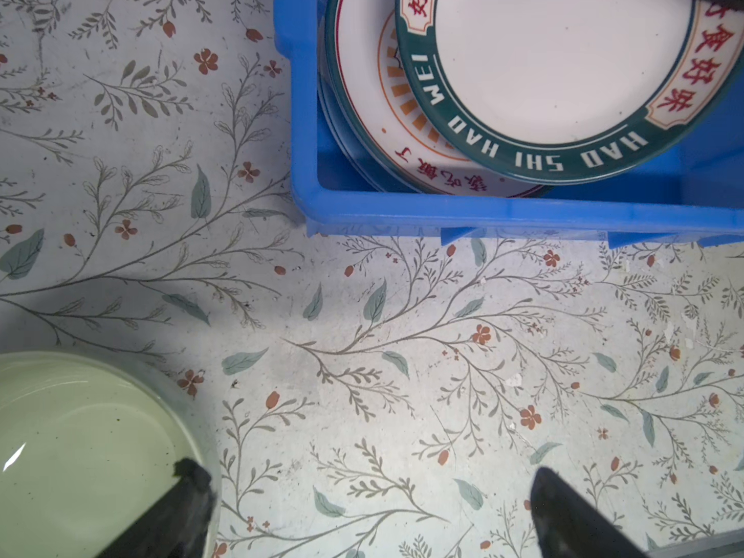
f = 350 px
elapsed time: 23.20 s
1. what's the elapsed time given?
23.20 s
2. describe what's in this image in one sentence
A top-down view of a floral-patterned surface with a plastic bin holding round plates at the top, a pale green round container at the lower left, and blurry dark gripper tips near the bottom edge.
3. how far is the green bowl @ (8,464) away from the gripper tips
about 9.7 inches
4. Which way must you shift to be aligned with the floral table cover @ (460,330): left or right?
right
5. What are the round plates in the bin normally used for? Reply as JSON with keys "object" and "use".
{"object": "plate", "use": "serving or holding food"}
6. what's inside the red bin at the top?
The bin is blue, not red, and it holds round plates.
